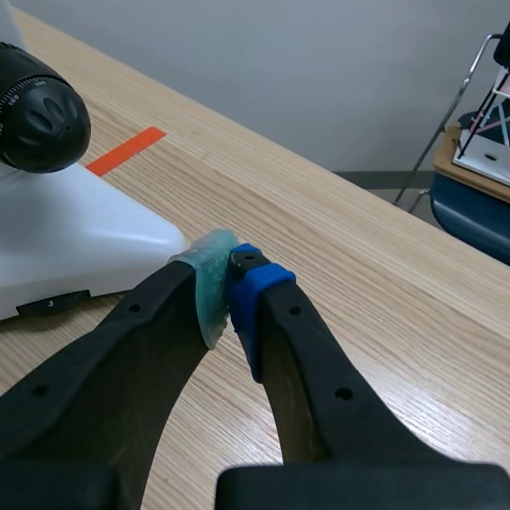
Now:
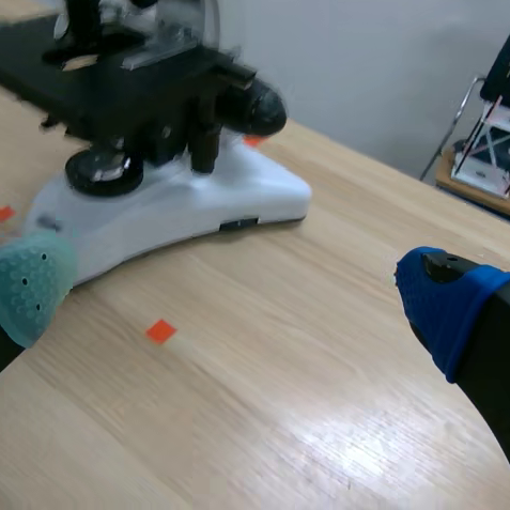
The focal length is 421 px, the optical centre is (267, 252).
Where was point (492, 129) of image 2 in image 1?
[506, 102]
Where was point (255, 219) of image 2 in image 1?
[83, 292]
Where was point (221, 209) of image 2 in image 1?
[1, 289]
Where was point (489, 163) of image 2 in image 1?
[501, 143]
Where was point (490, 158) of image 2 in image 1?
[502, 138]
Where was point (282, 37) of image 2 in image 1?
out of view
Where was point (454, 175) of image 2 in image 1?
[458, 159]
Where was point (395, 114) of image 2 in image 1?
[392, 83]
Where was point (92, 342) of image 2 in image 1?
out of view
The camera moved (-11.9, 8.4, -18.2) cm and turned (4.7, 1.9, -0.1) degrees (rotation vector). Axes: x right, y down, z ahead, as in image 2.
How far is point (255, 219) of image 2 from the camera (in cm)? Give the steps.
In image 1: (83, 292)
Lens distortion: small
Without the rotation = (83, 292) rotated by (-4.7, -1.9, 0.1) degrees = (64, 328)
Disparity in x = 64 - 255 = -191 px
Pixels from centre = 64 - 267 = -203 px
Depth = (focal length · move right - pixels from centre · move ahead) / disparity = (421 · (-11.9) - (-203) · (-18.2)) / (-191) = (-5009.9 - 3694.6) / (-191) = -8704.5 / (-191) = 45.6 cm
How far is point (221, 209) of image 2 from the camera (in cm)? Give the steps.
In image 1: (1, 289)
Lens distortion: small
Without the rotation = (1, 289) rotated by (-4.7, -1.9, 0.1) degrees = (-22, 325)
Disparity in x = -22 - 221 = -243 px
Pixels from centre = -22 - 267 = -289 px
Depth = (focal length · move right - pixels from centre · move ahead) / disparity = (421 · (-11.9) - (-289) · (-18.2)) / (-243) = (-5009.9 - 5259.8) / (-243) = -10269.7 / (-243) = 42.3 cm
